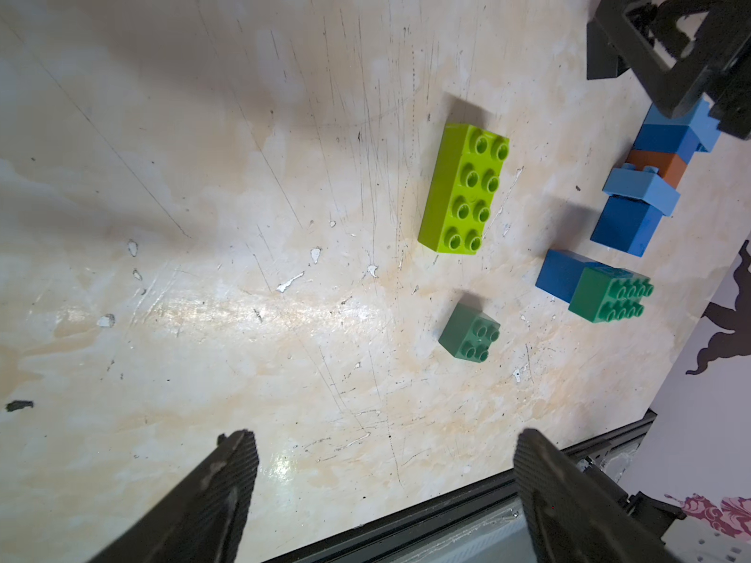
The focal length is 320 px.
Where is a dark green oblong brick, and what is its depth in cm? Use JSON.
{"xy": [611, 293], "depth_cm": 21.0}
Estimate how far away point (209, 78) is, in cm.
11.5
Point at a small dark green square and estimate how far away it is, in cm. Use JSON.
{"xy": [469, 332], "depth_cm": 21.7}
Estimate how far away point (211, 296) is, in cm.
14.3
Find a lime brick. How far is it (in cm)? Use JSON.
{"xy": [464, 191], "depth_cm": 17.0}
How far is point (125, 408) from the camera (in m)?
0.142
